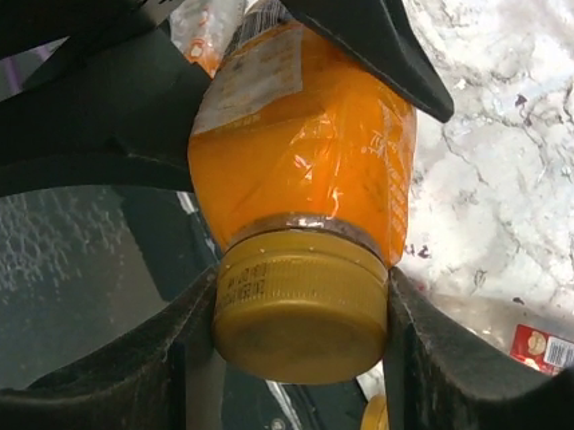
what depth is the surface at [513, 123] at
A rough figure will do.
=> 38 centimeters
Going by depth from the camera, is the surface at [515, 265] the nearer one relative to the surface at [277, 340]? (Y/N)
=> N
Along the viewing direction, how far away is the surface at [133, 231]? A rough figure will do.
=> 47 centimeters
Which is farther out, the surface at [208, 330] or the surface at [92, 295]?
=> the surface at [92, 295]
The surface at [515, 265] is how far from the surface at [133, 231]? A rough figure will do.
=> 32 centimeters
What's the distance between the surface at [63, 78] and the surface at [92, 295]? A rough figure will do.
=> 39 centimeters
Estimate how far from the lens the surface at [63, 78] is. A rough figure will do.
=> 13 centimeters
